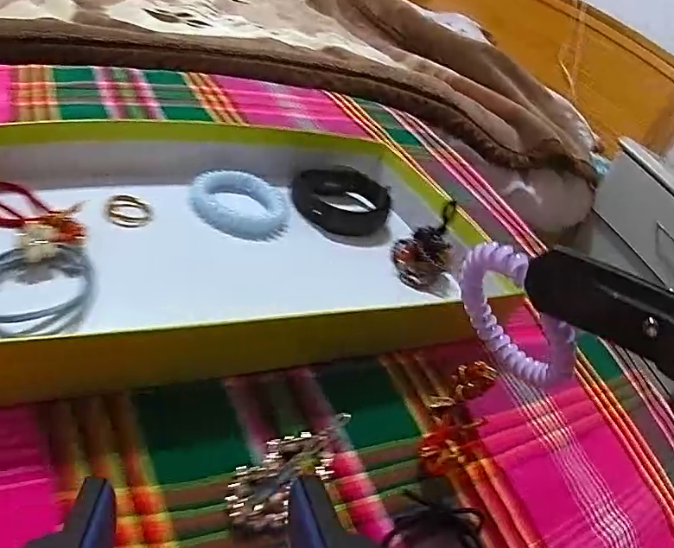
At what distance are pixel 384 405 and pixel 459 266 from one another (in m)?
0.129

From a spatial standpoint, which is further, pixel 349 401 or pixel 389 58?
pixel 389 58

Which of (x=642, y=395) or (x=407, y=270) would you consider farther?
(x=642, y=395)

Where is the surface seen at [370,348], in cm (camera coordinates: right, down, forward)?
(1.5, 3.2, 22.9)

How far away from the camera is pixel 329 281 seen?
263 millimetres

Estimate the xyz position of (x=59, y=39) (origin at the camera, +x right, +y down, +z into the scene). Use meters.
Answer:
(-0.272, -0.262, 0.469)

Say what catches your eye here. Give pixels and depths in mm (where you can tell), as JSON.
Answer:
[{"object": "beaded brooch", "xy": [277, 485]}, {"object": "black elastic", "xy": [436, 536], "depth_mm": 176}, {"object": "blue coil tie", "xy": [238, 205]}, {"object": "yellow tray", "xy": [122, 354], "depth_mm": 153}, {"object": "black band", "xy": [343, 202]}]

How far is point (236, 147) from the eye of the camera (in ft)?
0.994

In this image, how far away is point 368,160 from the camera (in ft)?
1.183

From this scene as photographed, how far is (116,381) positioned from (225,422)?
41 mm

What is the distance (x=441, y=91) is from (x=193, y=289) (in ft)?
2.133

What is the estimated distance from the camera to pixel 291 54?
62.9cm

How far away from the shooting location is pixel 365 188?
13.48 inches

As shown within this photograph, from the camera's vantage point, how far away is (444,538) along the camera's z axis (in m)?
0.176

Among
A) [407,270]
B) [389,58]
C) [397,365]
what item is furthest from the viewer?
[389,58]

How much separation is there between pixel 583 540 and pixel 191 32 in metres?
0.890

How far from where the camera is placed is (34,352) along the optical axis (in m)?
0.133

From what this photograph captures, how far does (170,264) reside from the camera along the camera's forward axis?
0.228 meters
